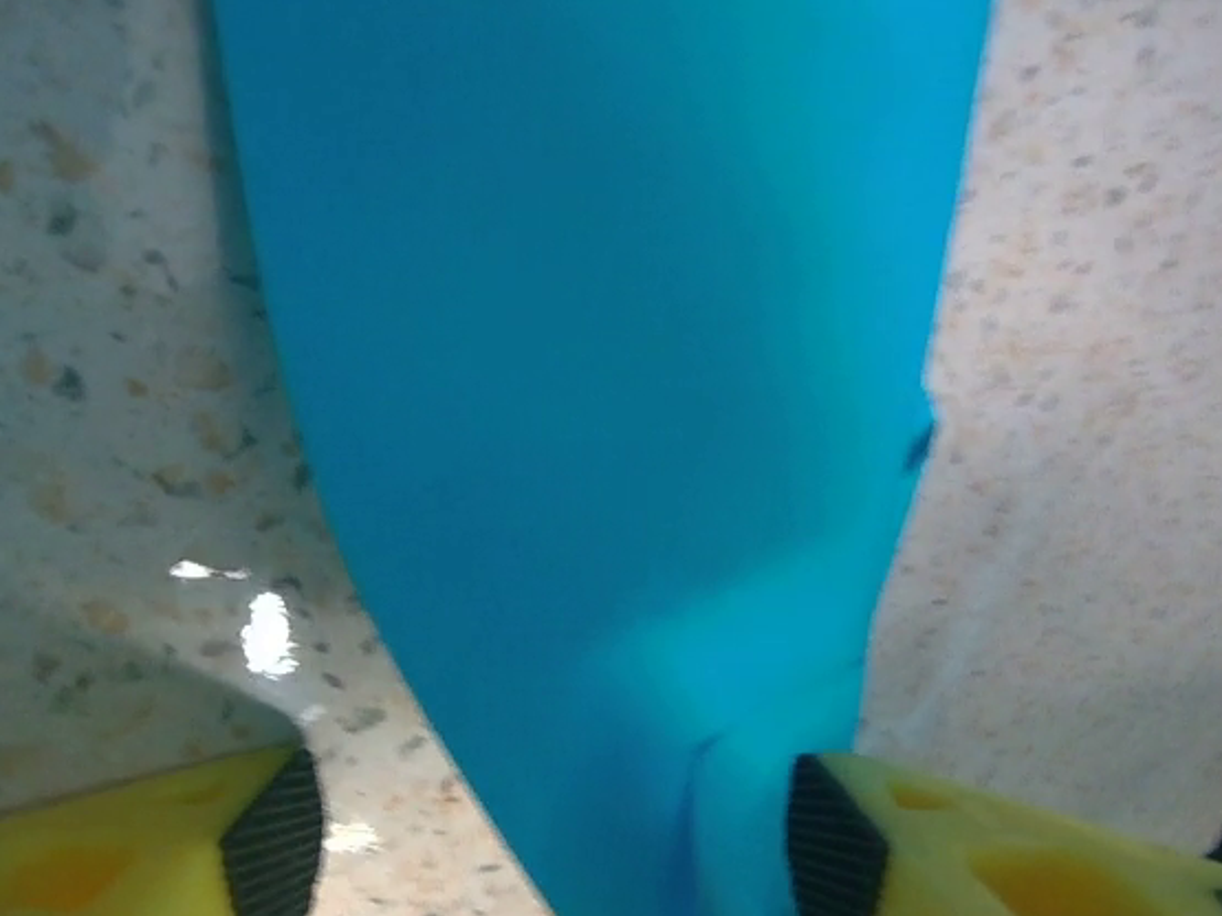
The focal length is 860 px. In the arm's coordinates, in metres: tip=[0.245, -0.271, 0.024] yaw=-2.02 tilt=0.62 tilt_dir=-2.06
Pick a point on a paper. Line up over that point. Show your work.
Paper: pixel (602, 210)
Spot straight below the gripper: (488, 716)
Offset right in the image ≈ 0.016 m
Offset up in the image ≈ 0.057 m
Image right, in the arm's axes = (cos(yaw), sin(yaw)) = (cos(-2.02), sin(-2.02)) = (-0.434, -0.901)
Image up, in the arm's axes = (-sin(yaw), cos(yaw)) = (0.901, -0.434)
Move = offset right × image right + offset up × image up = 0.016 × (-0.434, -0.901) + 0.057 × (0.901, -0.434) = (0.044, -0.039) m
New position = tip + move = (0.245, -0.271) + (0.044, -0.039) = (0.289, -0.310) m
Length of the move = √(0.044² + (-0.039)²) = 0.059 m
Lined up before moving (within 0.02 m)? 0.059 ≥ 0.02, so no
